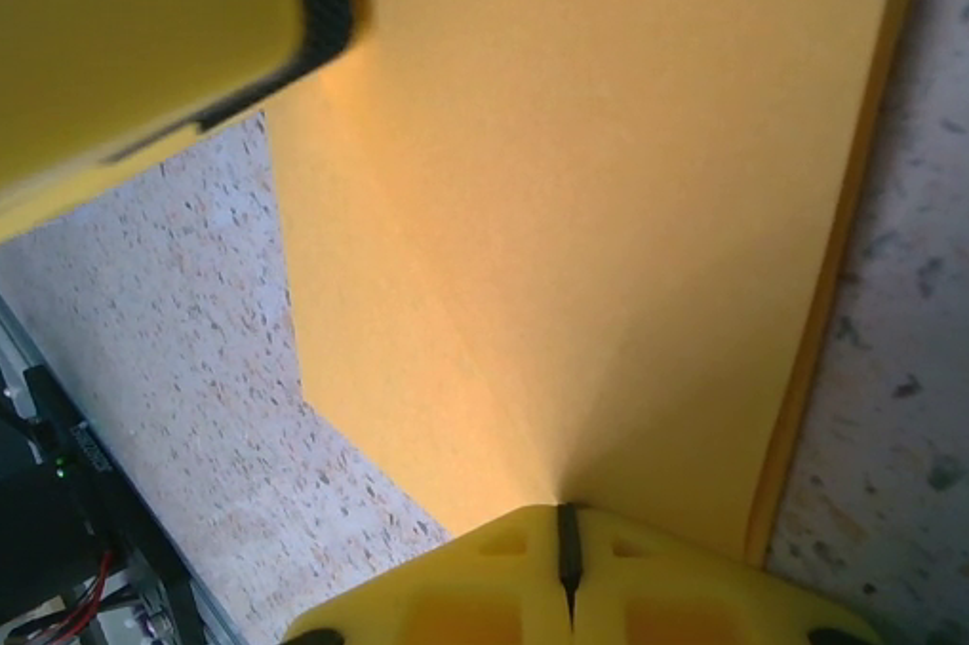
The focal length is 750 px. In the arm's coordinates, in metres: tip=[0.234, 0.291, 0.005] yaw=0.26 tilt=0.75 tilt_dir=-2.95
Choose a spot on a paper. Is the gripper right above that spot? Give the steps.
Paper: pixel (568, 202)
Spot straight below the gripper: (585, 540)
Error right in the image ≈ 0.000 m
Error up in the image ≈ 0.046 m
Image right, in the arm's axes = (cos(yaw), sin(yaw)) = (cos(0.26), sin(0.26)) = (0.966, 0.257)
Image up, in the arm's axes = (-sin(yaw), cos(yaw)) = (-0.257, 0.966)
Move = error right · image right + error up · image up = 0.000 · (0.966, 0.257) + 0.046 · (-0.257, 0.966) = (-0.012, 0.044) m
Target = tip + move = (0.234, 0.291) + (-0.012, 0.044) = (0.222, 0.335) m
Distance to move = √((-0.012)² + 0.044²) = 0.046 m
Lined up (within 0.02 m)? 0.046 ≥ 0.02, so no
